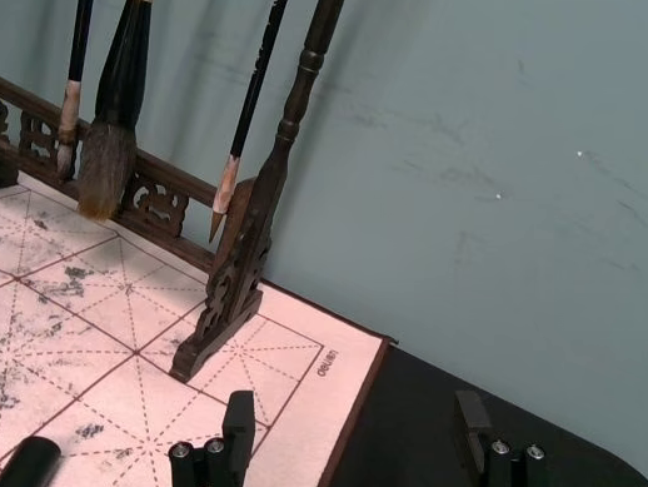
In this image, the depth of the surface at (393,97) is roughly 38.2 centimeters.
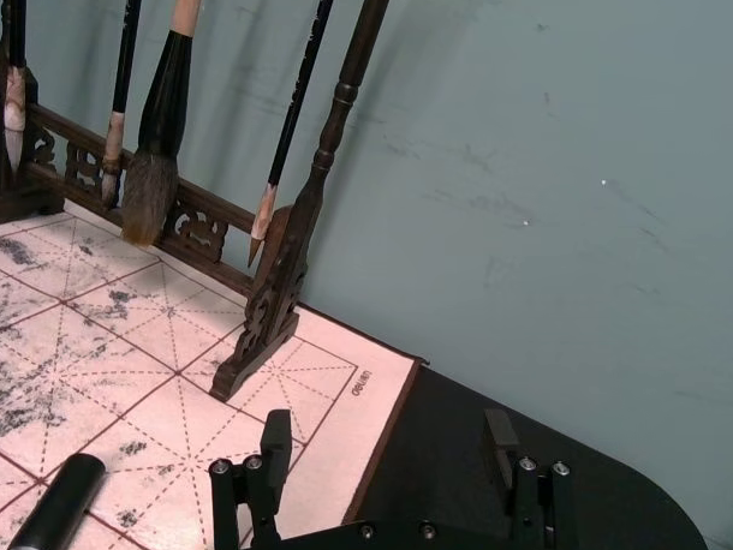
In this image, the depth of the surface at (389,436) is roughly 33.6 centimeters.
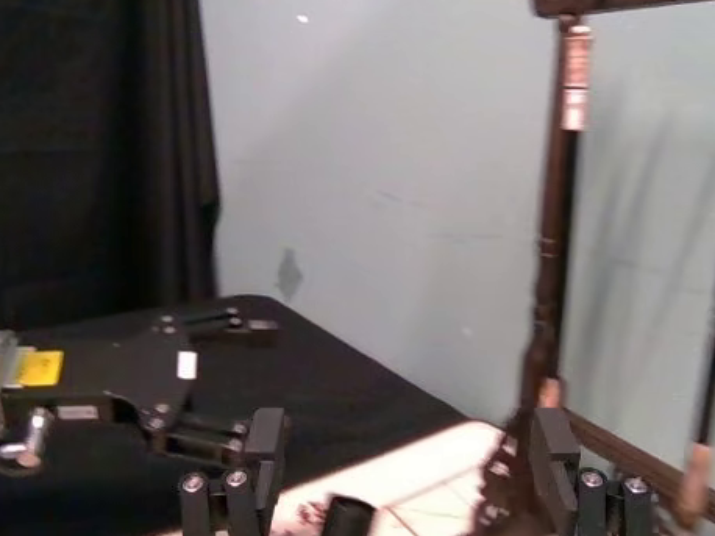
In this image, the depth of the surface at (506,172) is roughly 51.3 centimeters.
